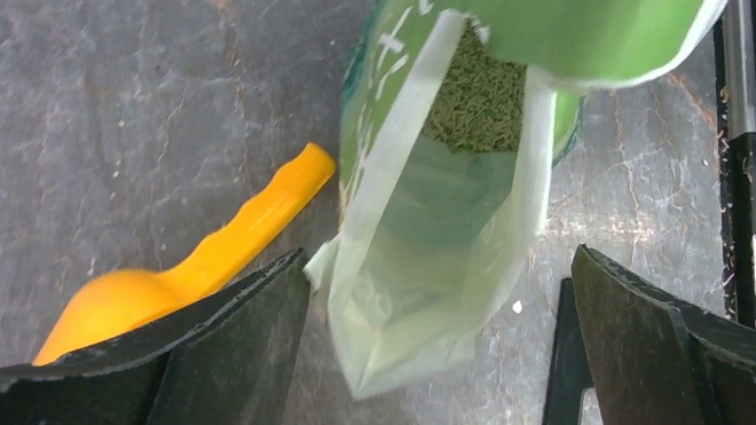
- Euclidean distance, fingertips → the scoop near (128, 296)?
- Roughly 190 mm.
